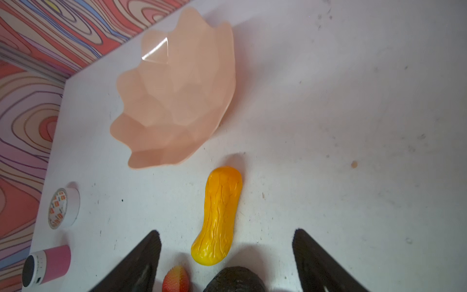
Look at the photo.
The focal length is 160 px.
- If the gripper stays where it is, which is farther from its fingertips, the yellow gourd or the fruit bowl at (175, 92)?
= fruit bowl
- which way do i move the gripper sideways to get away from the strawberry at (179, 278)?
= right
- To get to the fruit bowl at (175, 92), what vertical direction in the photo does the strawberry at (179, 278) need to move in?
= up
